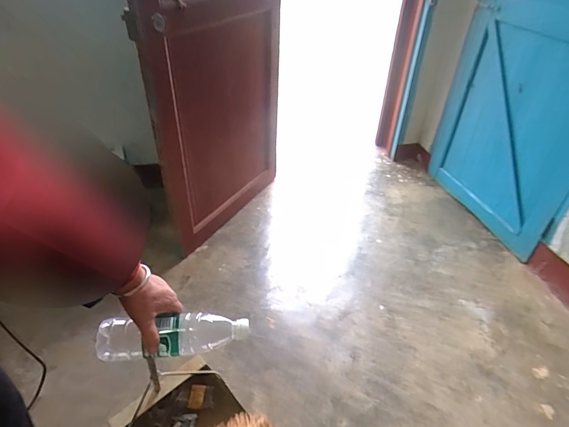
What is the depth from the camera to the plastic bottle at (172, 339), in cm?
59.0
